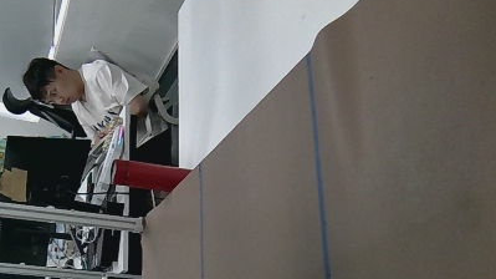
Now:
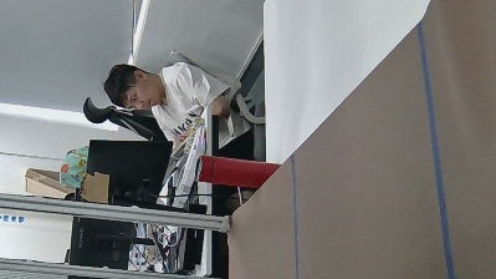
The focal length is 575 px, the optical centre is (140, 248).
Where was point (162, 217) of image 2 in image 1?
[78, 218]
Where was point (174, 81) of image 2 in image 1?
[94, 79]
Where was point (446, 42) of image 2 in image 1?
[330, 75]
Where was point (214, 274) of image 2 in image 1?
[130, 271]
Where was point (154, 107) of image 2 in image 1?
[74, 103]
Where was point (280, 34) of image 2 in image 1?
[193, 43]
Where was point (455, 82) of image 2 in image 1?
[336, 112]
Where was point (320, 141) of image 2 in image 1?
[224, 153]
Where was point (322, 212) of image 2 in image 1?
[225, 220]
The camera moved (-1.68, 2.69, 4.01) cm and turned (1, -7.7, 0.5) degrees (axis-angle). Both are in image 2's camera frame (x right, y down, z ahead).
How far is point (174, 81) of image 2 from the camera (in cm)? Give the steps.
In image 1: (94, 79)
Lens distortion: small
With the camera's turn undone = (94, 79) rotated by (-1, 7.7, -0.5) degrees = (170, 90)
Parallax in y = 90 − 81 = 9 px, too small to triangulate
Estimated depth ≈ 262.4 cm
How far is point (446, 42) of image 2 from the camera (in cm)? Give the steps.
In image 1: (330, 75)
Lens distortion: small
With the camera's turn undone = (330, 75) rotated by (-1, 7.7, -0.5) degrees = (417, 74)
Parallax in y = 74 − 42 = 32 px
Pixels from centre = 74 − 248 = -174 px
Depth = (focal length × move down − pixels from centre × move ahead) / parallax = (575 × 2.69 − (-174) × 4.01) / 32 = (1546.75 − (-697.74)) / 32 = 2244.49 / 32 = 70.1 cm
